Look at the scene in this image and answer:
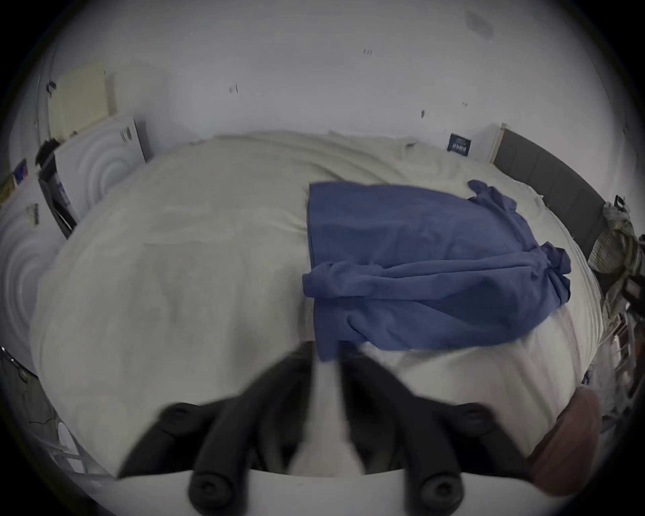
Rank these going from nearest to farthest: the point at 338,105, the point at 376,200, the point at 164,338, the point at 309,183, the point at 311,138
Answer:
the point at 164,338 → the point at 376,200 → the point at 309,183 → the point at 311,138 → the point at 338,105

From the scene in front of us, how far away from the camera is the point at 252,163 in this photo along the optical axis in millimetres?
418

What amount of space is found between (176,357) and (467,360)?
0.964 feet

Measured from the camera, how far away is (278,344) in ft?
0.512

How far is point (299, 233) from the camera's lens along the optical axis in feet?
0.813

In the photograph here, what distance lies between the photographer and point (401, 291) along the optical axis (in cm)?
17.5

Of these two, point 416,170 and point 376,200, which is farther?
point 416,170

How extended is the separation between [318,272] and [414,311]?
0.101m

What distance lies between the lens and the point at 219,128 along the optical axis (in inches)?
30.21

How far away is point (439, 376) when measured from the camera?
0.140 metres

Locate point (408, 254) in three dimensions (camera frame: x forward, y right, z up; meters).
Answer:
(0.225, 0.107, 0.005)

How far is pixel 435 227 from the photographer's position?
259 millimetres

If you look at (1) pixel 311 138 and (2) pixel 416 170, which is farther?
(1) pixel 311 138

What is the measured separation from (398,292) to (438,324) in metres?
0.051

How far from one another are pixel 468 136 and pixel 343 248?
1285 millimetres

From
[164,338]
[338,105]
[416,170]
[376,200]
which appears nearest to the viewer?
[164,338]

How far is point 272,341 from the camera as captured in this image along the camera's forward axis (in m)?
0.157

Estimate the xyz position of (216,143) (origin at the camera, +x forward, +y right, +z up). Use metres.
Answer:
(0.612, -0.433, 0.470)

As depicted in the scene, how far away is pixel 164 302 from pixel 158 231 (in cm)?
15.5

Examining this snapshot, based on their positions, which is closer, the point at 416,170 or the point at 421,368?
the point at 421,368

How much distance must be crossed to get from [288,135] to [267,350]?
74.3 cm

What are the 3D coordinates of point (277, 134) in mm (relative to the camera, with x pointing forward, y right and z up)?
(655, -183, 502)

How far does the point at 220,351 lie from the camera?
14.5 centimetres
